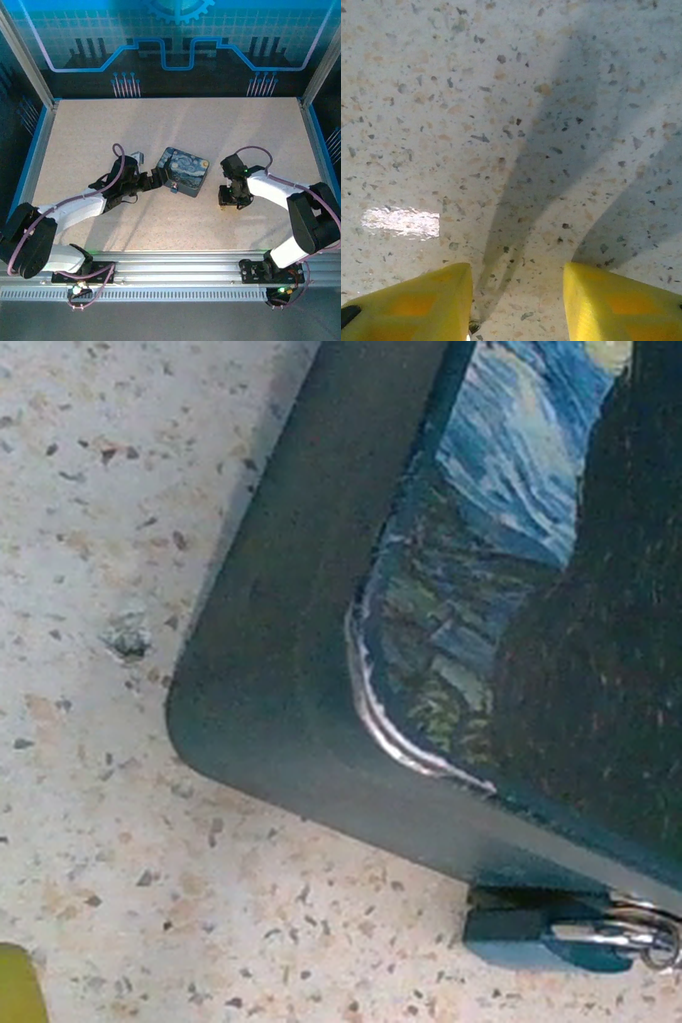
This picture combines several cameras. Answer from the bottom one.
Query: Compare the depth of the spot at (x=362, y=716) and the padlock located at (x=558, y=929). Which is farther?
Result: The padlock located at (x=558, y=929)
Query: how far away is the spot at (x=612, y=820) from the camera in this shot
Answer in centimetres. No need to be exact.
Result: 12 centimetres
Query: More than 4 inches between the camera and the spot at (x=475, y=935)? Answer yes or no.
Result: Yes
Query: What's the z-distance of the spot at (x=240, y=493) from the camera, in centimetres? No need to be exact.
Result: 18 centimetres
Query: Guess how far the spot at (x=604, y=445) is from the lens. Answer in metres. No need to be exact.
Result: 0.13 metres
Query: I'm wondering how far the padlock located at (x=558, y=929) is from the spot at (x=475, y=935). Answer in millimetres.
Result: 23 millimetres
